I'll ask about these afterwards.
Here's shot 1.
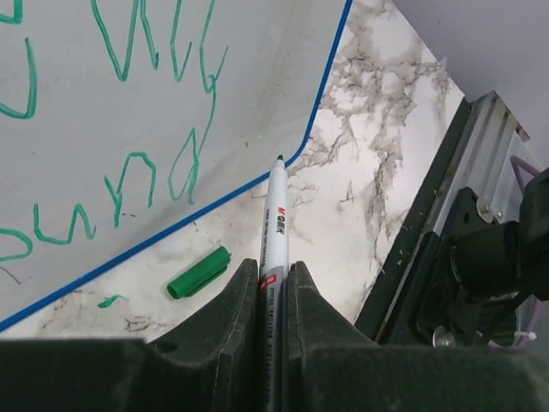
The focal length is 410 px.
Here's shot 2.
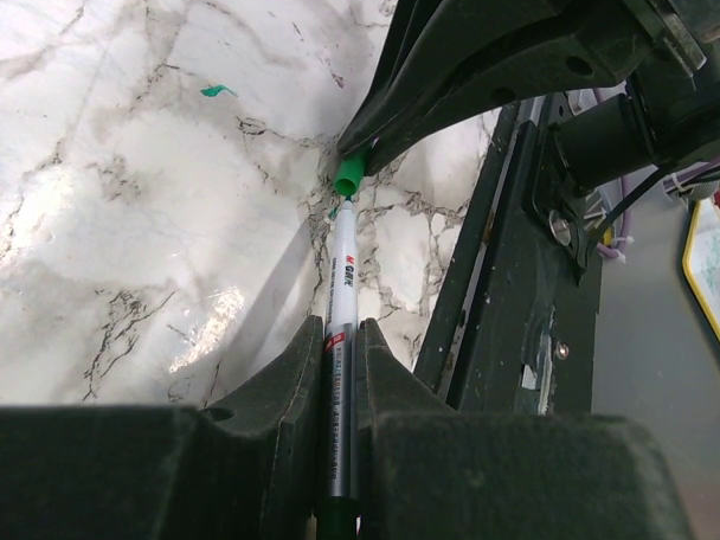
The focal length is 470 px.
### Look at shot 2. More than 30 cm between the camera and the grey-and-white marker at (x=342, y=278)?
no

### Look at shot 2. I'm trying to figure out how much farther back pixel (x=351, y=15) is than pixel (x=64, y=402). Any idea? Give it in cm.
13.9 cm farther.

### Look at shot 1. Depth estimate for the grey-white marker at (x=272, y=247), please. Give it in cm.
Close to 14.5 cm.

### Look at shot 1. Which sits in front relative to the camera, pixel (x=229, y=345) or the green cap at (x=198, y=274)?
Pixel (x=229, y=345) is in front.

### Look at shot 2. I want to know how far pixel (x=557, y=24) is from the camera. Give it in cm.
The camera is 12.3 cm from pixel (x=557, y=24).

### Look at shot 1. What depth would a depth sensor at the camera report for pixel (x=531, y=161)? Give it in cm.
58.1 cm, roughly.

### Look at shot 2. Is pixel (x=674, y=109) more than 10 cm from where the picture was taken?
yes

